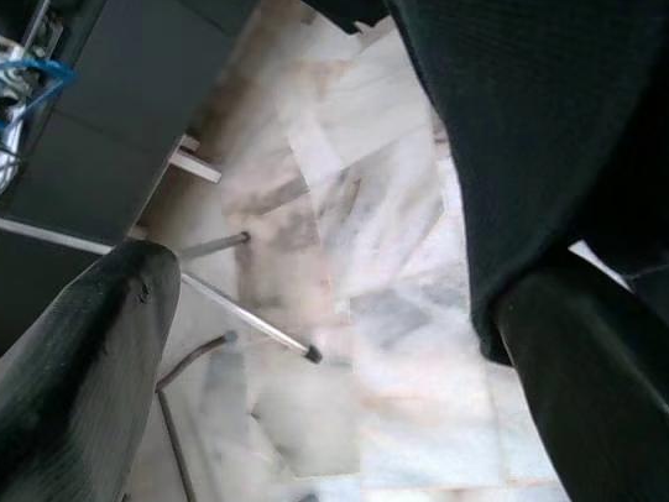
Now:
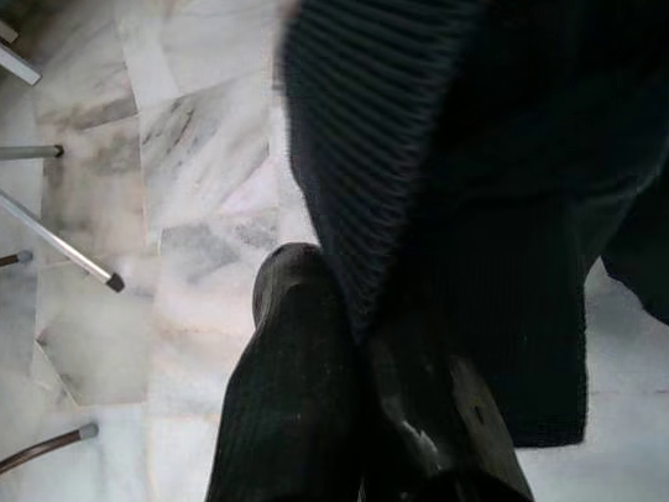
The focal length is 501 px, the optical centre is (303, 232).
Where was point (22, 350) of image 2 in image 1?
[240, 423]
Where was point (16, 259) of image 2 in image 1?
[224, 339]
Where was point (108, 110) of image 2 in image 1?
[281, 193]
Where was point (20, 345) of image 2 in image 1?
[237, 419]
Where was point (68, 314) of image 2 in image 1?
[275, 388]
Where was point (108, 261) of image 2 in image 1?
[303, 334]
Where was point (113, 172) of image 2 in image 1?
[294, 249]
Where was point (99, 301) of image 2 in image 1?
[300, 373]
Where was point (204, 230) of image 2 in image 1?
[390, 294]
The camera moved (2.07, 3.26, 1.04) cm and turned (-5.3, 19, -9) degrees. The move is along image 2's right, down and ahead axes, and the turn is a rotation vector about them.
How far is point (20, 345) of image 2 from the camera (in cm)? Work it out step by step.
Match in image 1: (237, 419)
Lens distortion: small
Without the rotation = (237, 419) rotated by (5.3, -19, 9) degrees = (30, 359)
Shift in y = 359 - 345 = 14 px
Pixels from centre = 359 - 232 = 127 px
Depth = (focal length × move down - pixels from centre × move ahead) / shift = (501 × 3.26 - 127 × 1.04) / 14 = (1633.26 - 132.08) / 14 = 1501.18 / 14 = 107.2 cm
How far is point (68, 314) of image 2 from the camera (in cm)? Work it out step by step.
Match in image 1: (275, 388)
Lens distortion: small
Without the rotation = (275, 388) rotated by (5.3, -19, 9) degrees = (79, 329)
Shift in y = 329 - 314 = 15 px
Pixels from centre = 329 - 232 = 97 px
Depth = (focal length × move down - pixels from centre × move ahead) / shift = (501 × 3.26 - 97 × 1.04) / 15 = (1633.26 - 100.88) / 15 = 1532.38 / 15 = 102.2 cm
